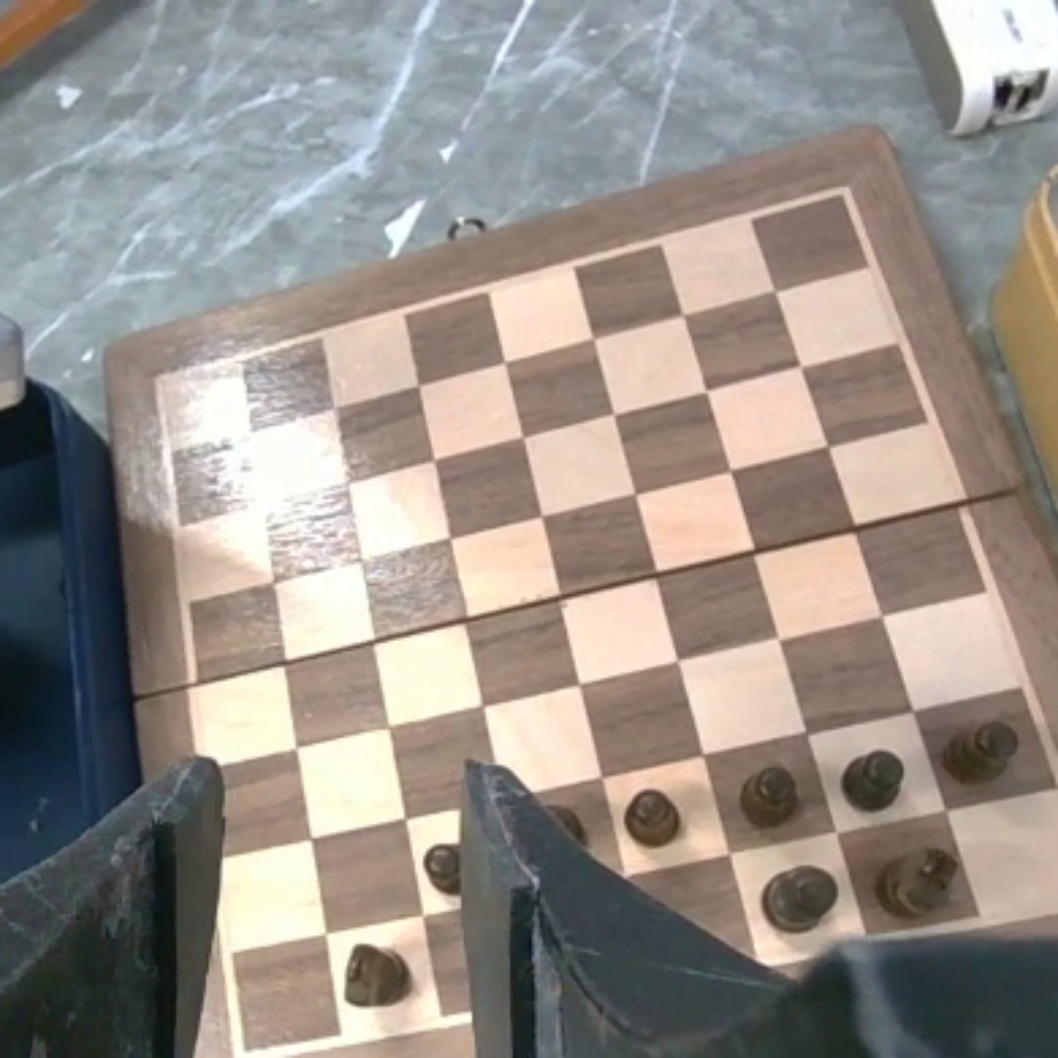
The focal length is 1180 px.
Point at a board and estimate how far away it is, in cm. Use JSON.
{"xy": [576, 516], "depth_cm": 38.2}
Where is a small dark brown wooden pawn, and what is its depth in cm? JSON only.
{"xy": [375, 964], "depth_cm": 34.2}
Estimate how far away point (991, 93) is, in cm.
40.1
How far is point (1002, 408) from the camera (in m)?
0.387
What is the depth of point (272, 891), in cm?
36.8
